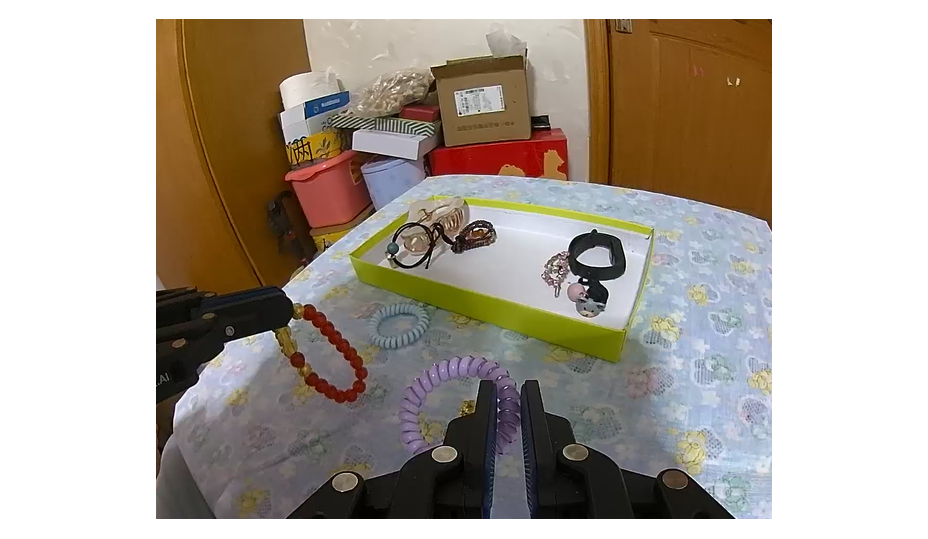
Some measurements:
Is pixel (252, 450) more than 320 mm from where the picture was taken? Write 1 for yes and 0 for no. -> 0
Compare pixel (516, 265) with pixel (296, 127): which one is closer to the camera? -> pixel (516, 265)
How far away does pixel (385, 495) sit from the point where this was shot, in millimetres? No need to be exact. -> ~64 mm
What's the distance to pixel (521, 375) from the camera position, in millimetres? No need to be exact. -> ~208 mm
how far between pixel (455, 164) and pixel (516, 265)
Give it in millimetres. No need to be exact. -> ~669 mm
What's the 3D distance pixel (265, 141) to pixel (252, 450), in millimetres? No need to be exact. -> ~934 mm
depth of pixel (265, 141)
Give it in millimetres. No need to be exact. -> ~803 mm
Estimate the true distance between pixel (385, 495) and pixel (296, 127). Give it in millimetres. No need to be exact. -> ~1033 mm
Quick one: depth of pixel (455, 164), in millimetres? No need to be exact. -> ~904 mm
